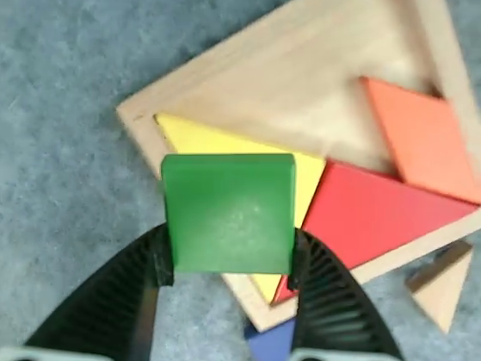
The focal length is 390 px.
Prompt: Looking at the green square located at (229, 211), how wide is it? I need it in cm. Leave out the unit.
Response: 3.6

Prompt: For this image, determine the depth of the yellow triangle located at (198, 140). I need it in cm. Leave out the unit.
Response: 14.9

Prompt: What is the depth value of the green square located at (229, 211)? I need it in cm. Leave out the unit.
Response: 10.6

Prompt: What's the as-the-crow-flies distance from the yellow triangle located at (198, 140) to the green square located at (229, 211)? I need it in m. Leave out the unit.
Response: 0.049

